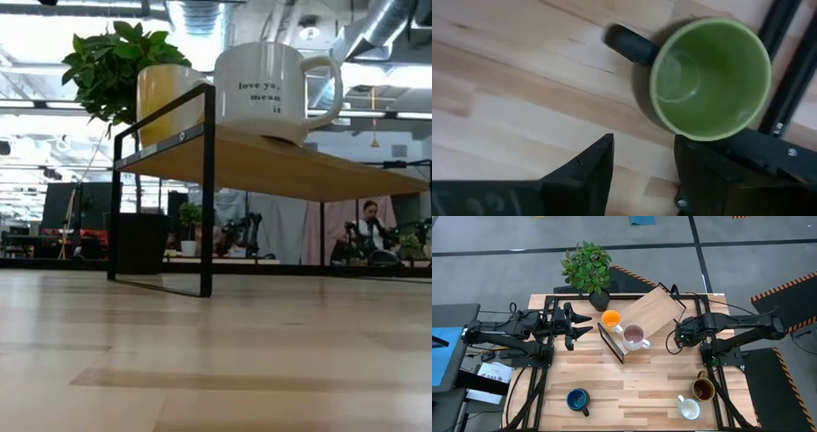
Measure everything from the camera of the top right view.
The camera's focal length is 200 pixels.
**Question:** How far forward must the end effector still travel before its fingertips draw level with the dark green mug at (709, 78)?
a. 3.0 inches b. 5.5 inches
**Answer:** b.

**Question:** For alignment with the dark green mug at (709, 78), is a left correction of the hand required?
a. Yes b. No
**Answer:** b.

